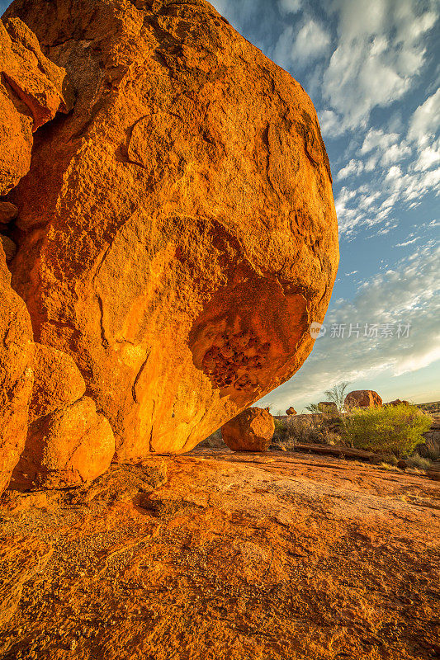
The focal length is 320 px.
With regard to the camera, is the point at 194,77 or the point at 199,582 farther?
the point at 194,77

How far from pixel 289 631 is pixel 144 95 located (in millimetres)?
3380

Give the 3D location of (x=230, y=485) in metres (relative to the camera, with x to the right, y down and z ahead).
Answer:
(0.10, 1.47, 2.99)

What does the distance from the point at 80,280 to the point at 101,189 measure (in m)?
0.68

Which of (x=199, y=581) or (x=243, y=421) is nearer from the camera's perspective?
(x=199, y=581)

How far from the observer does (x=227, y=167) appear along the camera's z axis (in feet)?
9.51

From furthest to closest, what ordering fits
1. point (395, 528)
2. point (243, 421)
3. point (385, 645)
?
point (243, 421) → point (395, 528) → point (385, 645)

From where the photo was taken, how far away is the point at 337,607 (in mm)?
1489

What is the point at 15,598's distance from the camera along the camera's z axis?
55.0 inches

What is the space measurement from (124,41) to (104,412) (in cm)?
294

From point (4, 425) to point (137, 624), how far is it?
1.36 m

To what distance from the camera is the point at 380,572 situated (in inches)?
71.7

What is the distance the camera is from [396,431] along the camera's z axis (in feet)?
34.4

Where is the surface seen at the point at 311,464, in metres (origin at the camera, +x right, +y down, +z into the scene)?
(1.68, 2.48, 5.81)

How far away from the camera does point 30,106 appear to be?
2.08 metres

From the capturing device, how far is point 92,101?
2314 millimetres

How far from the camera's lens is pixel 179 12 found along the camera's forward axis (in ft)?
9.23

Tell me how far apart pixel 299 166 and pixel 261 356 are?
2.23 metres

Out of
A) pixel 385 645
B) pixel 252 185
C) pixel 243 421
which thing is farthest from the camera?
pixel 243 421

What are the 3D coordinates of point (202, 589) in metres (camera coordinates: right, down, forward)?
(-0.08, 1.26, 1.54)

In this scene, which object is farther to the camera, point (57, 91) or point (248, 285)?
point (248, 285)

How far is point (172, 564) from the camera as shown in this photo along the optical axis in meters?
1.72

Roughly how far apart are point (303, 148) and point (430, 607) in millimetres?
3850
